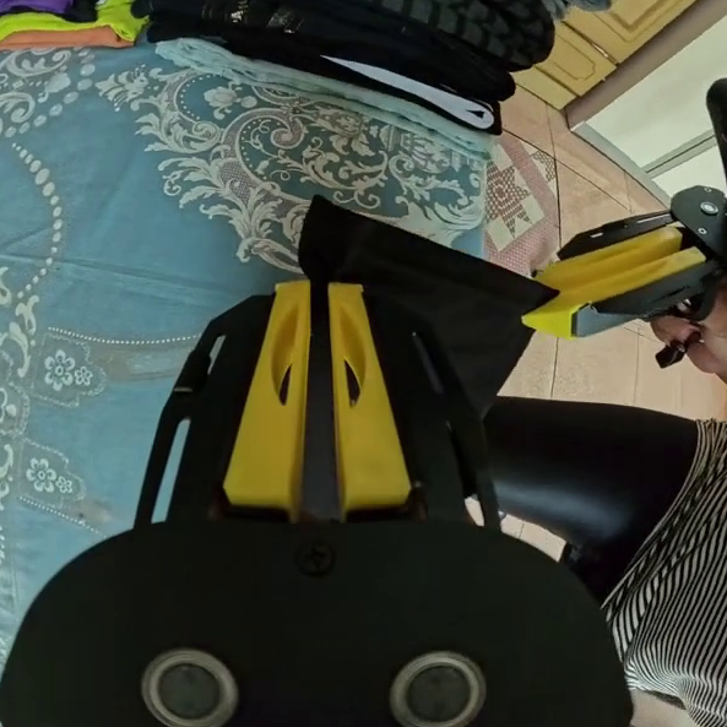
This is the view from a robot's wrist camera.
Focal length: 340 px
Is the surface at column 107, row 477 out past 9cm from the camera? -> Yes.
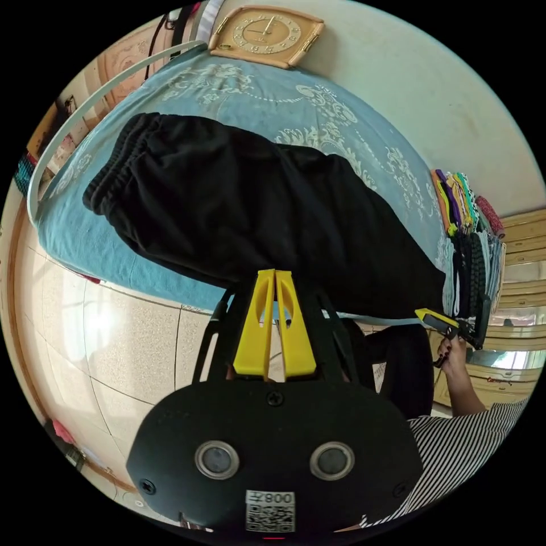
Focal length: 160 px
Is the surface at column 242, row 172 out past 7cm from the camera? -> Yes.
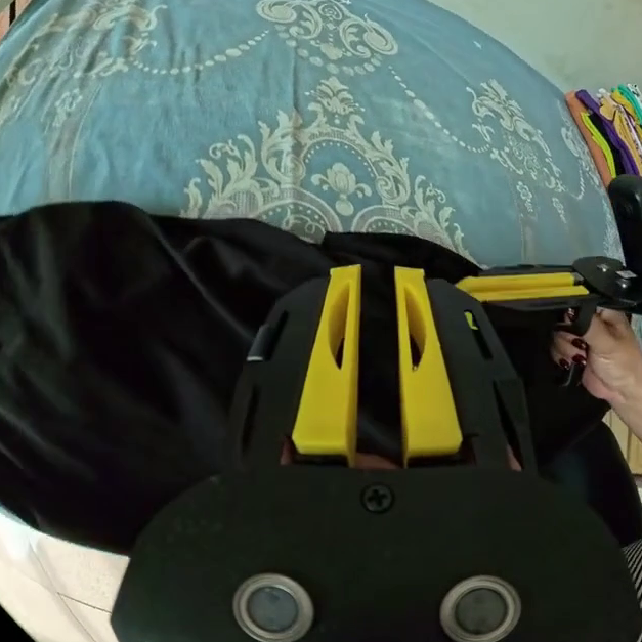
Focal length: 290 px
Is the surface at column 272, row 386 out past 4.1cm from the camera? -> Yes.
